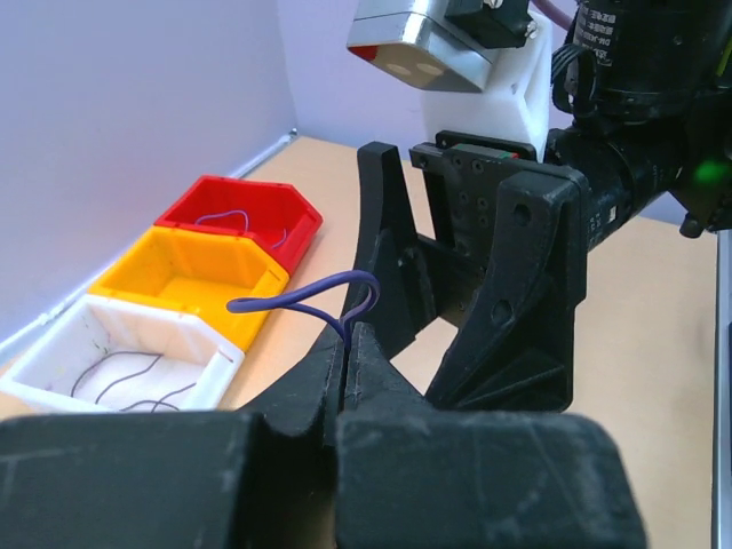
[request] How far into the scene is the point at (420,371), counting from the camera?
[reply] 0.484 m
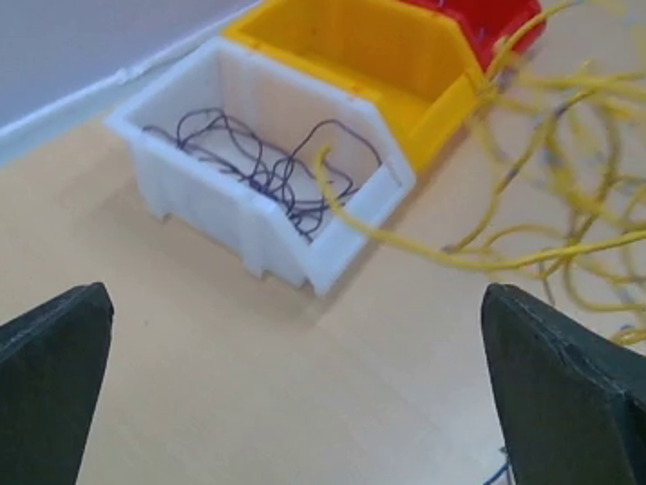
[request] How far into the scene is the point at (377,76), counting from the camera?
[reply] 0.612 m
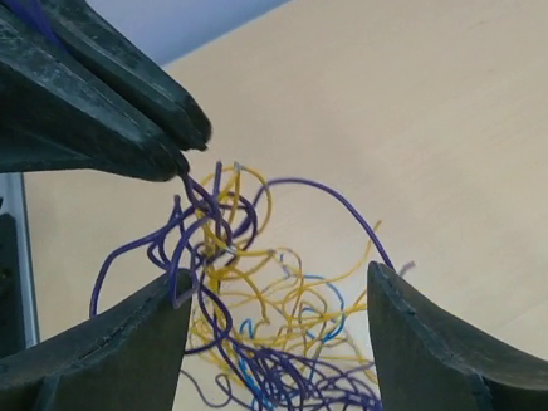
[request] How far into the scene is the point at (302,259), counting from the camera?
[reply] 0.424 m
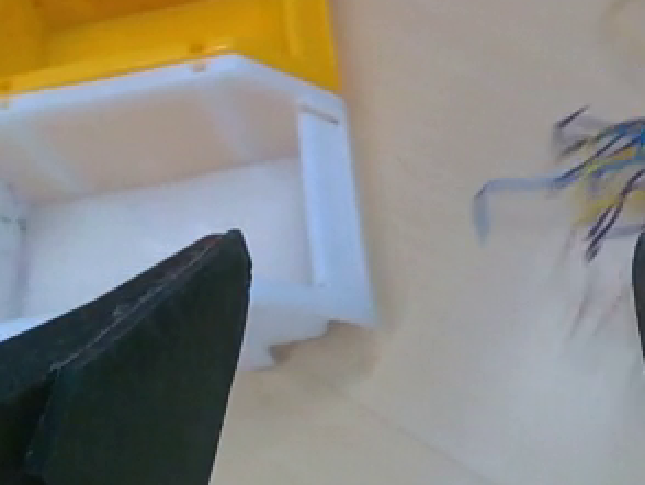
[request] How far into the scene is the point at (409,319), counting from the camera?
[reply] 0.402 m
